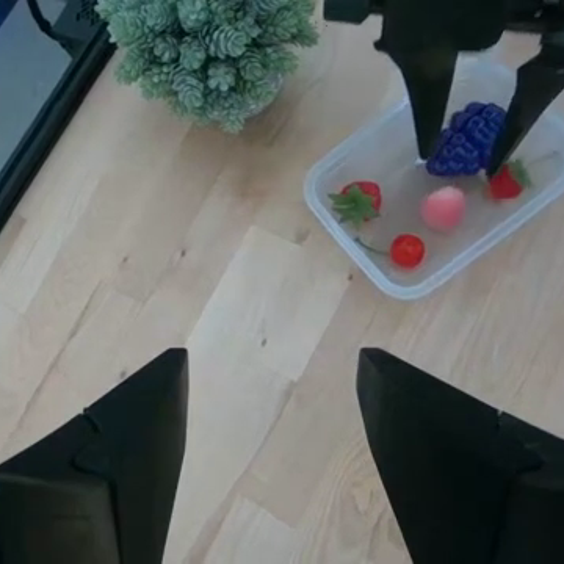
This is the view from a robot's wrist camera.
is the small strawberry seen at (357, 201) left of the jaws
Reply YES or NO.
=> NO
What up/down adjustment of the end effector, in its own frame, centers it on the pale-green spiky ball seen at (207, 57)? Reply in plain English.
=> For the arm to point straight at the pale-green spiky ball seen at (207, 57), its up/down shift in gripper coordinates is 8.5 centimeters up.
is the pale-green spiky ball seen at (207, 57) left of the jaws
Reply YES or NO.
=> YES
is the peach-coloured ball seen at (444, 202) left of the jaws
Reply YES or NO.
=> NO
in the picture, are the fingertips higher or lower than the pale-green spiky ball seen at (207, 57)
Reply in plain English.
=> In the picture, the fingertips appear lower than the pale-green spiky ball seen at (207, 57).
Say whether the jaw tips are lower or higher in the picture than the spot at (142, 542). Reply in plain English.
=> The jaw tips are higher in the picture.
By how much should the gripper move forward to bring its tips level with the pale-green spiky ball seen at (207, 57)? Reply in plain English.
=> The gripper's remaining advance to be level with the pale-green spiky ball seen at (207, 57) is 28.4 centimeters.
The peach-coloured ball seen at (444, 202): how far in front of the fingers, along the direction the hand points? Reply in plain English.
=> In the pointing direction, the distance still to close between the jaws and the peach-coloured ball seen at (444, 202) is 27.2 centimeters.
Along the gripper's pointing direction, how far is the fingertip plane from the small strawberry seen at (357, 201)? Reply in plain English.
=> The small strawberry seen at (357, 201) lies ahead of the gripper tips, along the gripper axis, by 28.4 centimeters.
